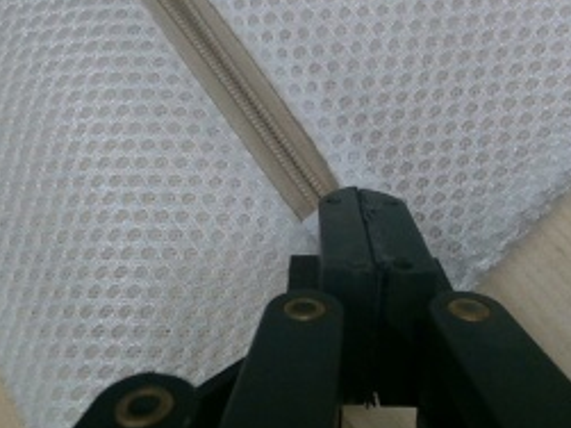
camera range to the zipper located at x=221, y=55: 122 mm
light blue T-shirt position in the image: not in the image
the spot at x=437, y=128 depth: 110 mm
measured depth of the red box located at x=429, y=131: not found
